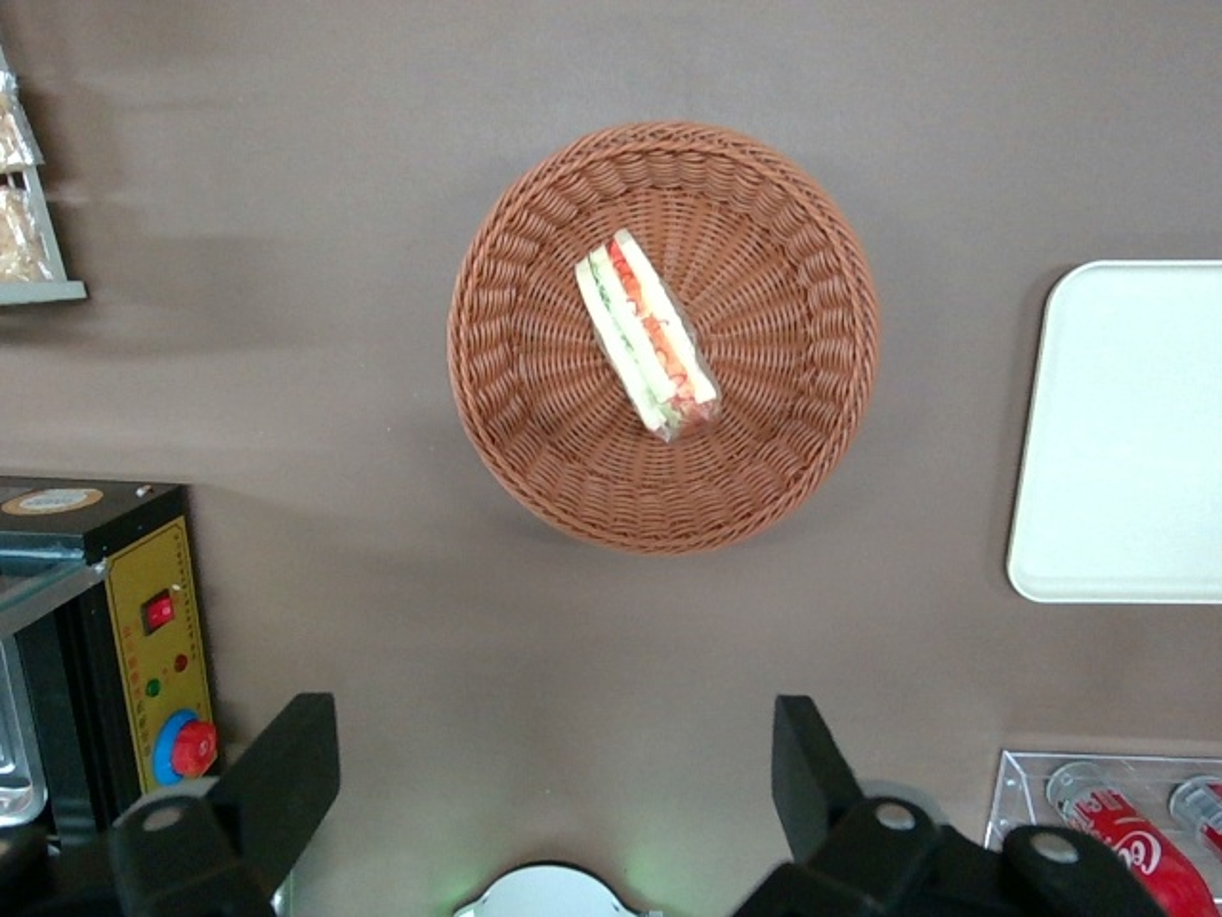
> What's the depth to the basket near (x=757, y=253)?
524 millimetres
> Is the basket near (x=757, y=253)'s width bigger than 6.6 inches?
yes
